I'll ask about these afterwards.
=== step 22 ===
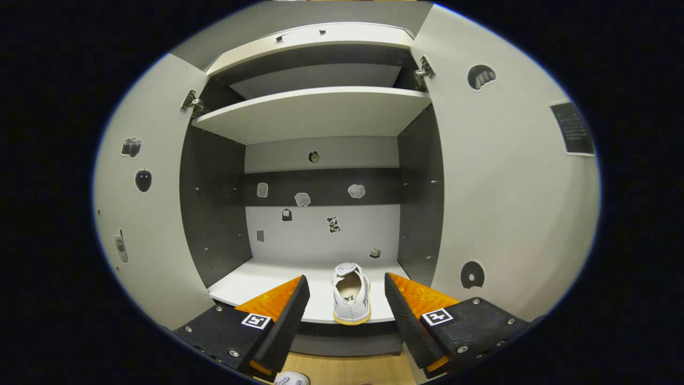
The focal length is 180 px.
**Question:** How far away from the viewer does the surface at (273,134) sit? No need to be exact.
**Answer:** It's roughly 40 centimeters from the lens.

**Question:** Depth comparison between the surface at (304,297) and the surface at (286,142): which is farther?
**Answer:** The surface at (286,142) is further.

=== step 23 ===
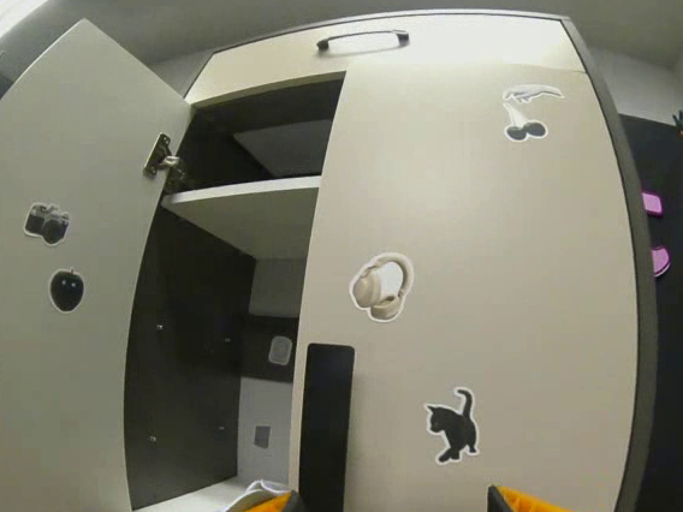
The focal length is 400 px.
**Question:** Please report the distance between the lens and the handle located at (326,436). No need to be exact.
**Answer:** Maybe 21 centimeters.

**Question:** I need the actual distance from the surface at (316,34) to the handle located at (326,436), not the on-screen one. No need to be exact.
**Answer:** Estimated: 54 centimeters.

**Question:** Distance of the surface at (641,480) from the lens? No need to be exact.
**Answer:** It's roughly 16 centimeters from the lens.

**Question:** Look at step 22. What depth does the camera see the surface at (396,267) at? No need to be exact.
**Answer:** Its depth is about 47 centimeters.

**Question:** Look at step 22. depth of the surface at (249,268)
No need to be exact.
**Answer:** Somewhere near 43 centimeters.

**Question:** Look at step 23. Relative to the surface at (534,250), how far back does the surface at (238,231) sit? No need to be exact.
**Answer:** My estimate is 28 centimeters.

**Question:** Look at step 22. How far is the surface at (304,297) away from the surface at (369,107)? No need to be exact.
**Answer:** Roughly 33 centimeters.

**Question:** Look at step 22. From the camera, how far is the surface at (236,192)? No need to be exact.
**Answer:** Roughly 45 centimeters.

